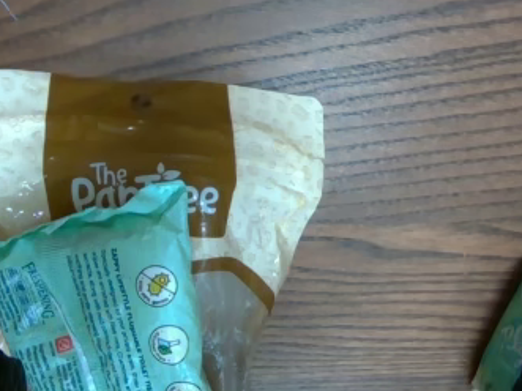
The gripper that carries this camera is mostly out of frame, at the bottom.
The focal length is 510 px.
To get my fingers lined up with the green packet at pixel <112, 339>, which way and how far do I move sideways in meters? Reply in plain English. In the left-right direction, the green packet at pixel <112, 339> is displaced from the claw by 0.047m left.
how far forward must the claw go to be level with the green packet at pixel <112, 339>
In meters, please. Reply in plain English. Along where the gripper points, the separation between its tips and the green packet at pixel <112, 339> is 0.054m.
